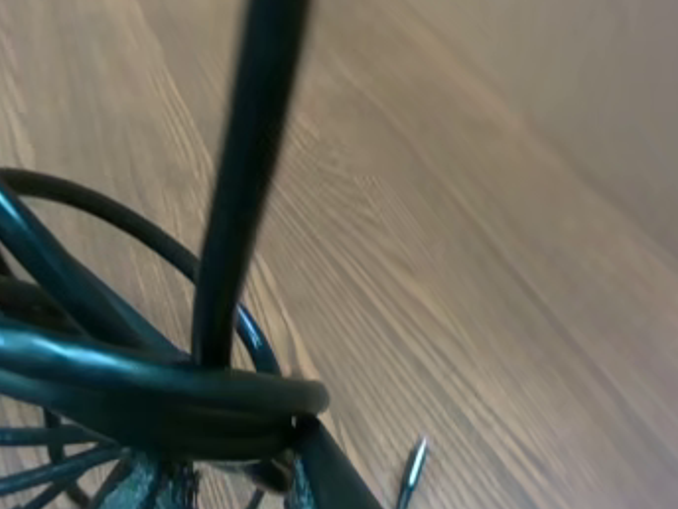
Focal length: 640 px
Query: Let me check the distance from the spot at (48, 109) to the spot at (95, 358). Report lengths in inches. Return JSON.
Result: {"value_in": 23.9}
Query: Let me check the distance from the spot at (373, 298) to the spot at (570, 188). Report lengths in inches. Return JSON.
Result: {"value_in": 10.9}
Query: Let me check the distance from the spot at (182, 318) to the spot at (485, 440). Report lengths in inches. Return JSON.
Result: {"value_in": 9.1}
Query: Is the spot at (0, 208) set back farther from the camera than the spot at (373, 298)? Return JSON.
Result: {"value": false}
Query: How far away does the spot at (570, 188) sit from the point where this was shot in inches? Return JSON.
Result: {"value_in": 26.7}
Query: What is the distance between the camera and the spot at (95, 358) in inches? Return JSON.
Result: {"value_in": 3.1}
